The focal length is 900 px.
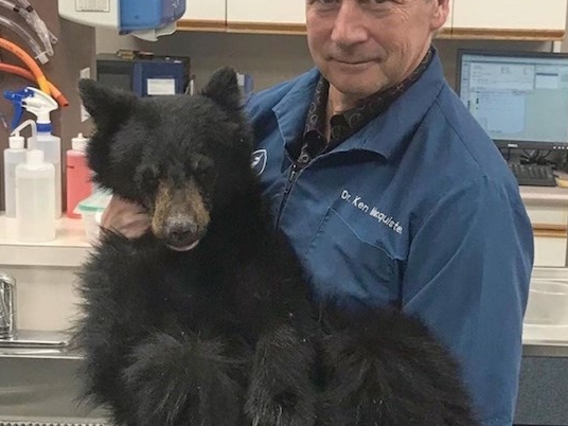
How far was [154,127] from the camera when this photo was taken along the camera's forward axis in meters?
1.29

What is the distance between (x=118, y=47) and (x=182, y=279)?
12.1ft

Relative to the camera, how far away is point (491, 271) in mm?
1111

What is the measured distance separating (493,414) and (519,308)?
0.46ft

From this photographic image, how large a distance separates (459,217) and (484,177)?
0.20ft

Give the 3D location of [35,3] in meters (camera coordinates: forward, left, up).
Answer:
(2.30, 0.64, 0.54)

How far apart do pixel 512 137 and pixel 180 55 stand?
68.7 inches

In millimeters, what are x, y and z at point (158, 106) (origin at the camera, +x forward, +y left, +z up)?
(1318, 184, 156)

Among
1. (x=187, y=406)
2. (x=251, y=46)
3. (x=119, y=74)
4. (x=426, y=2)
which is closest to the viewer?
(x=187, y=406)

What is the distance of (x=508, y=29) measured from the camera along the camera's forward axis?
4118mm

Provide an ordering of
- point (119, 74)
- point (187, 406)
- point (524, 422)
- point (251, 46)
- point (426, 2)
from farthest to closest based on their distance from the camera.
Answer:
point (251, 46), point (119, 74), point (524, 422), point (426, 2), point (187, 406)

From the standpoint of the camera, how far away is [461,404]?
108cm

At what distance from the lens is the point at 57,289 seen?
6.82 feet

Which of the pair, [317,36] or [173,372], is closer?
[173,372]

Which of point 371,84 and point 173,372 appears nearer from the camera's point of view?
point 173,372

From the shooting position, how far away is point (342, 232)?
1.21m

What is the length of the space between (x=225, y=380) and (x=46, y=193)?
1.14m

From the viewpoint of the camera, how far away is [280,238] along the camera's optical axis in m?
1.25

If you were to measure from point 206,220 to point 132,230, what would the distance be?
0.17 metres

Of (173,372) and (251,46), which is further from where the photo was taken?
(251,46)

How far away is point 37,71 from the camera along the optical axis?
2.26 m

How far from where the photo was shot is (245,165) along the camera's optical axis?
4.39 feet

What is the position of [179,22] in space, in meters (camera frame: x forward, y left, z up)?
(4.19, 0.49, 0.89)
